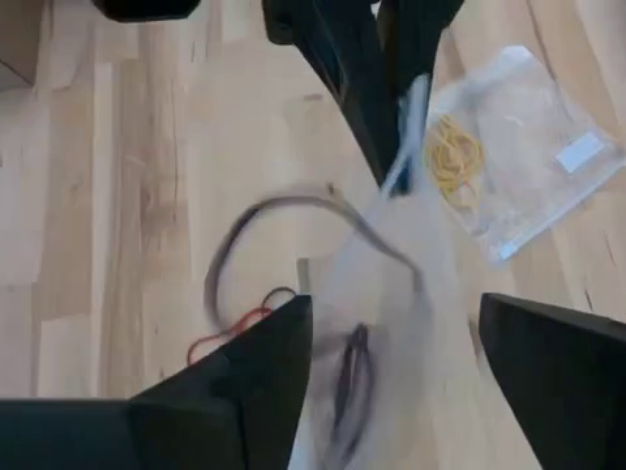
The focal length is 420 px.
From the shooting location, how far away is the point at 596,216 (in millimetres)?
335

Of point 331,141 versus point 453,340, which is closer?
point 453,340

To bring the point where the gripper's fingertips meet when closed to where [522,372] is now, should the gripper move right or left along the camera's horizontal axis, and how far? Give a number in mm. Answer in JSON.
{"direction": "right", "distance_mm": 20}

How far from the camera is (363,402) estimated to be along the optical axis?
12.72 inches

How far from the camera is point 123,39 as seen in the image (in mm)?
449

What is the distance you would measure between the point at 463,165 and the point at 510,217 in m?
0.061

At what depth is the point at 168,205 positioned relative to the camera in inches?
15.41

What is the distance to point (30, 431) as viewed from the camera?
1.53 inches

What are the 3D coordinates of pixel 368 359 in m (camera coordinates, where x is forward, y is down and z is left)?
(0.331, 0.099, -0.045)

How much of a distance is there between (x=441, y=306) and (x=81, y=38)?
0.444 meters

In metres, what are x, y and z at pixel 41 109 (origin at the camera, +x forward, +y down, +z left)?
(0.438, -0.122, 0.263)

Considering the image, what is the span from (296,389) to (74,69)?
18.45 inches

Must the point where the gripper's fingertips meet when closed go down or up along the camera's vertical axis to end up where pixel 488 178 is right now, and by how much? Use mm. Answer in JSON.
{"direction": "up", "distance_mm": 69}

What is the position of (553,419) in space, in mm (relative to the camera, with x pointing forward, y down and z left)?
(66, 31, -40)

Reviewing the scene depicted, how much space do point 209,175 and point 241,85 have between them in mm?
96

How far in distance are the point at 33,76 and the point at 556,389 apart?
52.8cm

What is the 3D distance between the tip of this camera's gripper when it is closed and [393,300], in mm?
240

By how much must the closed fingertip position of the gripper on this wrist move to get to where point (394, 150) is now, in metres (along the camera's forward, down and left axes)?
(0.024, -0.046, -0.004)

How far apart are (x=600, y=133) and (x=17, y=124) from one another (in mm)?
548

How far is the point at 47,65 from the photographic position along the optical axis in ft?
1.482

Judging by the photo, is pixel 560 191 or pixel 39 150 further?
pixel 39 150

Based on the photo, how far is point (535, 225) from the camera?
1.114ft

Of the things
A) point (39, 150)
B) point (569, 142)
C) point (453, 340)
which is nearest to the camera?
point (453, 340)

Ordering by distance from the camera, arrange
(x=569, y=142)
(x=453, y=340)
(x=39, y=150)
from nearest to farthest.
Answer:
(x=453, y=340), (x=569, y=142), (x=39, y=150)

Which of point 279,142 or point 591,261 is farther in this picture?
point 279,142

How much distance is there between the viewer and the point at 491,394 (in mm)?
311

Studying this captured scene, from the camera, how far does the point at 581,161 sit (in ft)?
1.142
